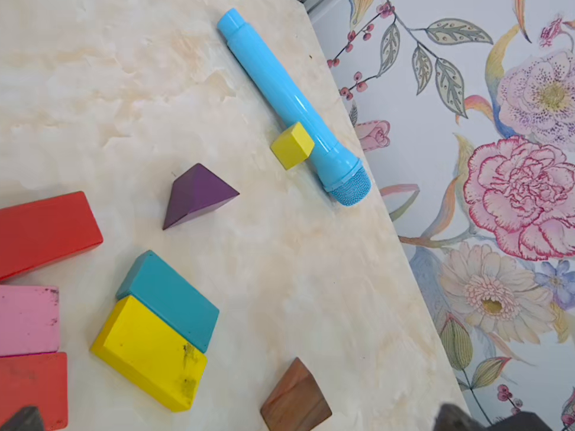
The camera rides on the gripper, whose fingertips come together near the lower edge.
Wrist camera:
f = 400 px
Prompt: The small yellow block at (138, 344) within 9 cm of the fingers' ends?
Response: no

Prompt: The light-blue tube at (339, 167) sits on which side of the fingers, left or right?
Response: Pretty sure it's right.

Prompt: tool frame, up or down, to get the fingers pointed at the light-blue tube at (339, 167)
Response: You'd move down.

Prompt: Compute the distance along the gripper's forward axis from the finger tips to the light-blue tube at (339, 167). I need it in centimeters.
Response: The light-blue tube at (339, 167) is 33.2 cm ahead.

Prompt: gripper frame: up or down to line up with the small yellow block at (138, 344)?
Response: Move the gripper down.

